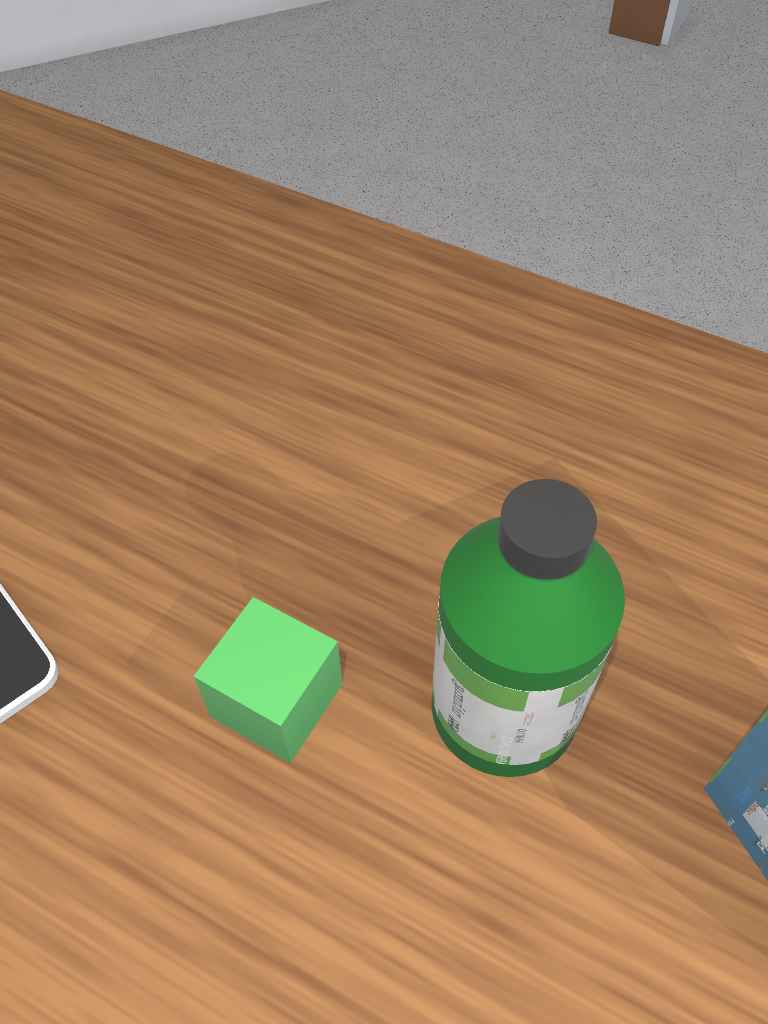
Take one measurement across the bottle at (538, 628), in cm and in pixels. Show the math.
Actual size ≈ 6.2 cm
Edges: (437, 621), (615, 634)
Size in pixels = √((615 - 437)² + (634 - 621)²) = 178 px
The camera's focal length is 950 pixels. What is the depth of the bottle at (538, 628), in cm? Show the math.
Distance from the camera = focal length · actual size / size in pixels = 950 · 6.2 / 178 = 33.1 cm
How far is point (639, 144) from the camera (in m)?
2.135
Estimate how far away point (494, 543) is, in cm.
31.4
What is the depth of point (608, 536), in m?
0.468
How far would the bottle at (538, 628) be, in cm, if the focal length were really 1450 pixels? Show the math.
Distance from the camera = focal length · actual size / size in pixels = 1450 · 6.2 / 178 = 50.5 cm
